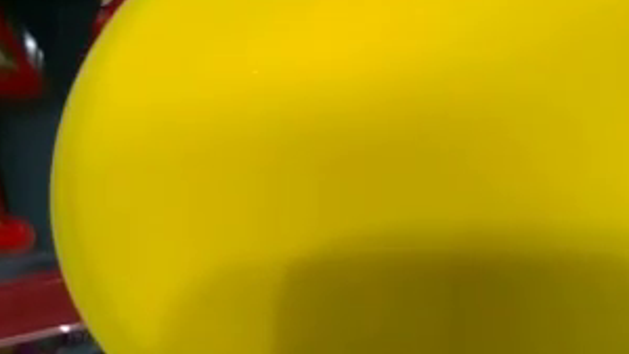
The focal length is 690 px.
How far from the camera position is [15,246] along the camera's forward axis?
0.388 meters

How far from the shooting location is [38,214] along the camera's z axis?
16.40 inches

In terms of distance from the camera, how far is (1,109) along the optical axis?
0.493 meters

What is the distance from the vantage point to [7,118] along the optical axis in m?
0.487

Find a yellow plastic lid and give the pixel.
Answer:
(422, 187)
